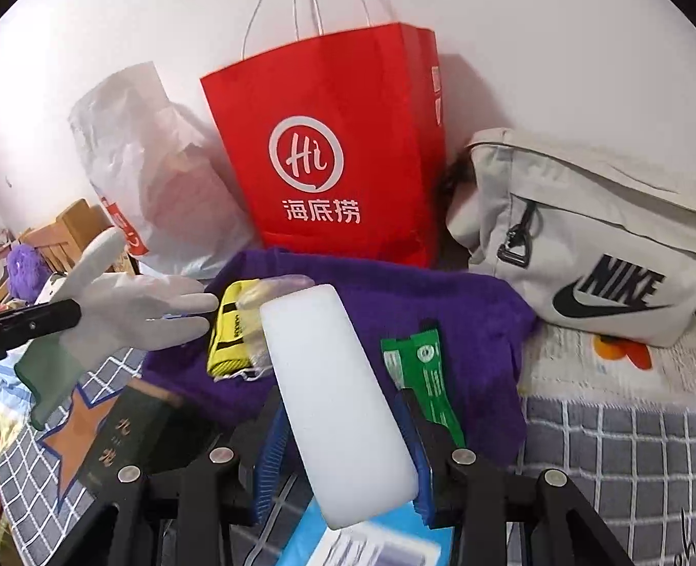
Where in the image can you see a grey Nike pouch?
[593,244]

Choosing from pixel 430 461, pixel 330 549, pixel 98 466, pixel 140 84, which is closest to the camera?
pixel 430 461

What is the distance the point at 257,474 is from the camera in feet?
0.218

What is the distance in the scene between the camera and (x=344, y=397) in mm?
87

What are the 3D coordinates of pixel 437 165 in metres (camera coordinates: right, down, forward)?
(0.093, -0.123, 0.304)

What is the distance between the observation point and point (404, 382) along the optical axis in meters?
0.251

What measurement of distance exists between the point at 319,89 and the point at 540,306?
0.938 ft

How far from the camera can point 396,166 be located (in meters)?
0.269

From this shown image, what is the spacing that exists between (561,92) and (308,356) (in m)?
0.380

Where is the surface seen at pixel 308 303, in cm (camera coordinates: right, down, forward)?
(-1.4, 0.7, 11.4)

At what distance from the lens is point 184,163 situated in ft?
1.154

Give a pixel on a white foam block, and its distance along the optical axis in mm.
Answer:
(336,402), 86 mm

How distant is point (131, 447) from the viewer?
17.8 cm

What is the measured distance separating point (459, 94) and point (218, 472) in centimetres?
39.2

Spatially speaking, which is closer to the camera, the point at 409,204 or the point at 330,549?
the point at 330,549

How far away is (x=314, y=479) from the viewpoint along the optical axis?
73 millimetres

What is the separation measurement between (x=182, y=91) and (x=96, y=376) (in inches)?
18.11

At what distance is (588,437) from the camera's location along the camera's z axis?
0.181 meters

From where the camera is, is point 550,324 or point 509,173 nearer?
point 509,173
